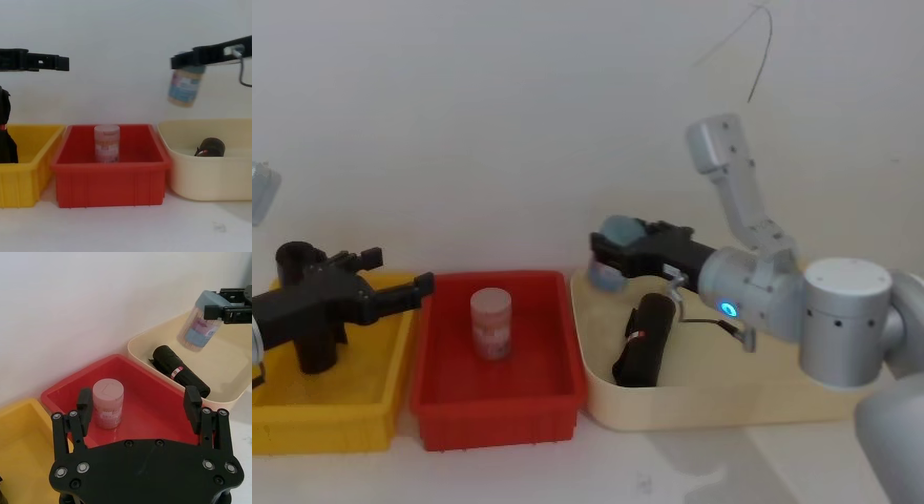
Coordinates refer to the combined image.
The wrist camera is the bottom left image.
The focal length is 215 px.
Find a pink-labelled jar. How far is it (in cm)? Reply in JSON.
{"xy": [108, 402], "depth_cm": 33.4}
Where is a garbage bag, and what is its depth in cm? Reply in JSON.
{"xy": [182, 372], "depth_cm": 46.1}
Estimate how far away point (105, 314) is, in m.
0.395
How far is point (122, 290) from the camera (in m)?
0.396
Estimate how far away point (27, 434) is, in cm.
35.2
